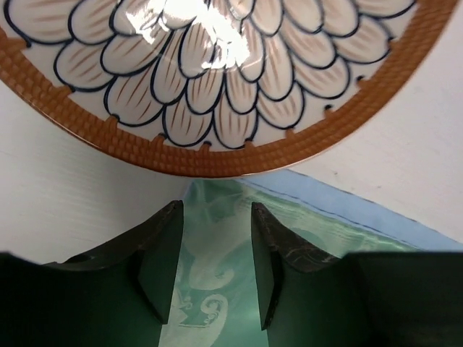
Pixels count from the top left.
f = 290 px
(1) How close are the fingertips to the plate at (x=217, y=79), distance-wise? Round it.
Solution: Around 7 centimetres to the plate at (x=217, y=79).
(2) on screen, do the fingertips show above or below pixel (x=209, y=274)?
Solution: In the image, the fingertips are above pixel (x=209, y=274).
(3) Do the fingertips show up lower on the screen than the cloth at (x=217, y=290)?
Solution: No.
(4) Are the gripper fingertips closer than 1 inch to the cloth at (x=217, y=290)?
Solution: No
